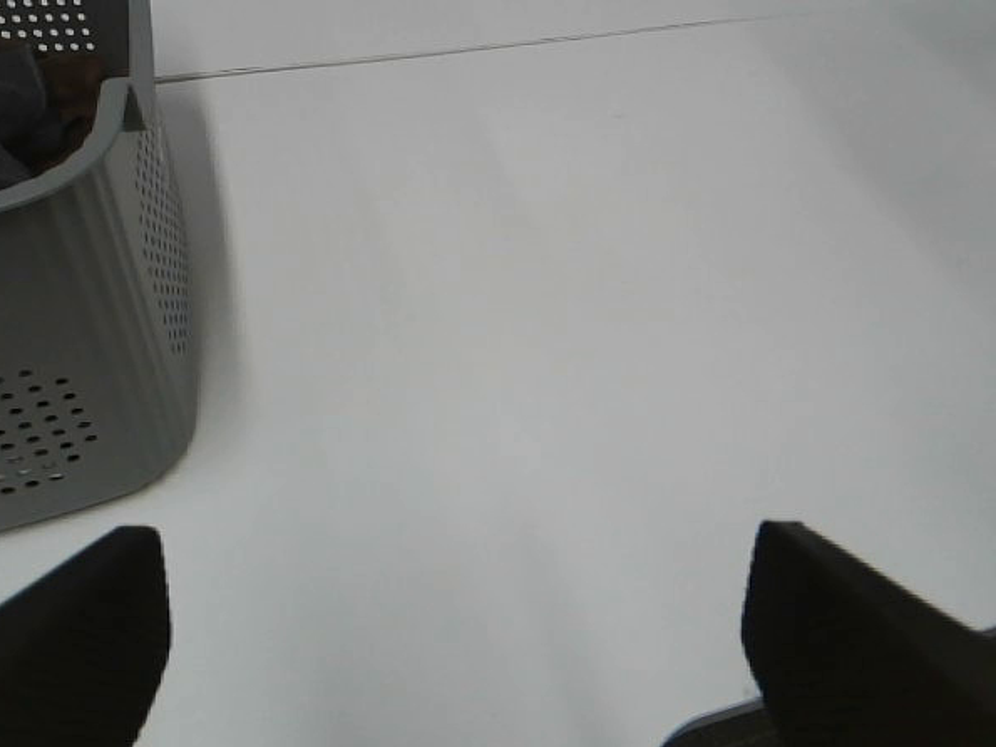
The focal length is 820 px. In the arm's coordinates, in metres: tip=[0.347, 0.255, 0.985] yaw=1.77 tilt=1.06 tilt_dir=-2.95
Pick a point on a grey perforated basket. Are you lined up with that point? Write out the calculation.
Grey perforated basket: at (61, 320)
Where the gripper would land, going straight down: below the picture
Offset right in the picture ≈ -0.145 m
Offset up in the picture ≈ 0.162 m
Picture right, in the arm's axes = (cos(yaw), sin(yaw)) = (cos(1.77), sin(1.77)) = (-0.198, 0.980)
Picture up, in the arm's axes = (-sin(yaw), cos(yaw)) = (-0.980, -0.198)
Move = offset right · picture right + offset up · picture up = -0.145 · (-0.198, 0.980) + 0.162 · (-0.980, -0.198) = (-0.130, -0.174) m
Target = tip + move = (0.347, 0.255) + (-0.130, -0.174) = (0.217, 0.081) m
Length of the move = √((-0.130)² + (-0.174)²) = 0.217 m
Lined up (within 0.02 m)? 0.217 ≥ 0.02, so no
